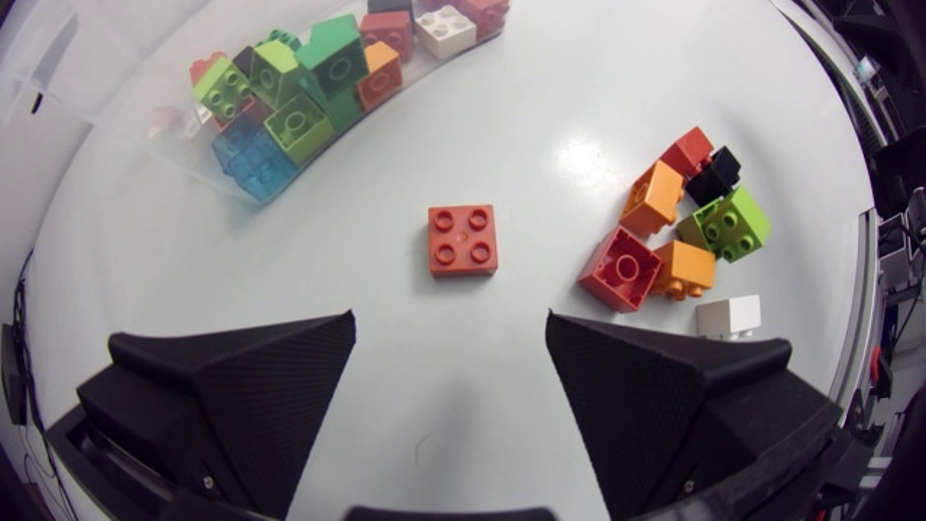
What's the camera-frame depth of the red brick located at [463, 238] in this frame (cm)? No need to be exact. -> Approximately 15cm
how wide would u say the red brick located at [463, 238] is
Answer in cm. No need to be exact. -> Approximately 3cm
